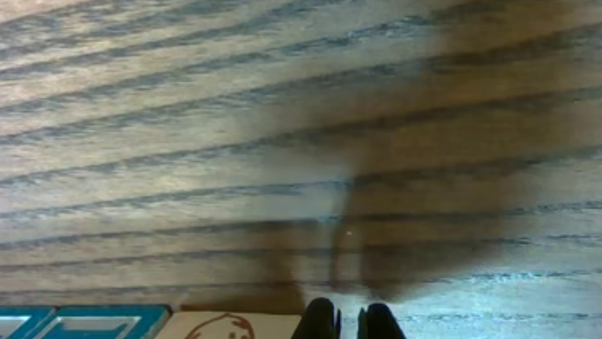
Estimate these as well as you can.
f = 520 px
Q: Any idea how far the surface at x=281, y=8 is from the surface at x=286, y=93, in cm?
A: 1.5 centimeters
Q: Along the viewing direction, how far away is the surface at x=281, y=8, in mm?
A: 87 millimeters
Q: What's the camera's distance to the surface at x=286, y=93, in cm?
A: 9.3 centimeters
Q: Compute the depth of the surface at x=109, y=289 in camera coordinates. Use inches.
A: 4.9 inches
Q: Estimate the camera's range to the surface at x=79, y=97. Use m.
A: 0.106 meters
